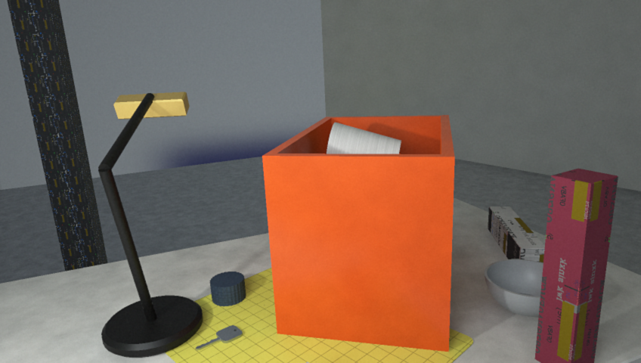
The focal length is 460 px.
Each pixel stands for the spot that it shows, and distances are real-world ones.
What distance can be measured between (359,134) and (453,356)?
29.9cm

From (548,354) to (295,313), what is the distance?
27.3 cm

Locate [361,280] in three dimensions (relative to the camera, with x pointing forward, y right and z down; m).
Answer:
(0.511, 0.046, 0.110)

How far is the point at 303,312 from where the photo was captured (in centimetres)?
54.0

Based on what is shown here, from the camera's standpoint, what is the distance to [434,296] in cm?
49.5

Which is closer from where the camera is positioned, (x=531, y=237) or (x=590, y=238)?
(x=590, y=238)

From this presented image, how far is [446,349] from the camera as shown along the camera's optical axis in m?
0.51

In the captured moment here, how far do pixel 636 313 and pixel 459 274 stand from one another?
0.715 feet

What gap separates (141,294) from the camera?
1.771ft

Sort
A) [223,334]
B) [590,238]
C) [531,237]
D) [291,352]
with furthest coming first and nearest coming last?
[531,237], [223,334], [291,352], [590,238]

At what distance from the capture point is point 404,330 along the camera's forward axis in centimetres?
51.5

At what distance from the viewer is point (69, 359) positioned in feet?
1.74

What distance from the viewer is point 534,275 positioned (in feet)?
2.03

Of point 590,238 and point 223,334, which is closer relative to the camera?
point 590,238

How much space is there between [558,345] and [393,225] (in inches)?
7.97

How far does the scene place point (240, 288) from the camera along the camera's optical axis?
2.066 ft

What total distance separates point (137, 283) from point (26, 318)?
8.62 inches

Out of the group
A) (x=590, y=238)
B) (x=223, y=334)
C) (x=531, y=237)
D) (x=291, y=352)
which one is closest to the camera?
(x=590, y=238)

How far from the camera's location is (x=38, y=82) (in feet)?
5.06

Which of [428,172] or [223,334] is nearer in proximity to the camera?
[428,172]

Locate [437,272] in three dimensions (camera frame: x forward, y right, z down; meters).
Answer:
(0.487, 0.123, 0.096)

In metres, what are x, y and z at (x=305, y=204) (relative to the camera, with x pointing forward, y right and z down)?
(0.502, -0.016, 0.025)

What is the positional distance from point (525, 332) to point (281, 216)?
31.6 centimetres
